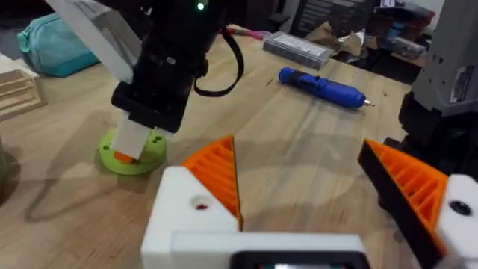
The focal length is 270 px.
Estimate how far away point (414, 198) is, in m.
0.130
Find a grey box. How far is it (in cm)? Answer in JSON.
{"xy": [299, 48], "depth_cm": 80.1}
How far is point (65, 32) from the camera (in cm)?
50.5
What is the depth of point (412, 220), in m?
0.124
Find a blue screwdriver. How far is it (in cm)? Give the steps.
Location: (325, 86)
Edges: (277, 75), (371, 104)
Apparent span = √((371 − 277)² + (104 − 75)²) = 98 px
Actual span ≈ 23.1 cm
Depth = focal length × actual span / apparent span = 270 × 23.1 / 98 = 63.6 cm
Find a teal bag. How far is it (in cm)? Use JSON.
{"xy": [56, 45], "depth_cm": 49.1}
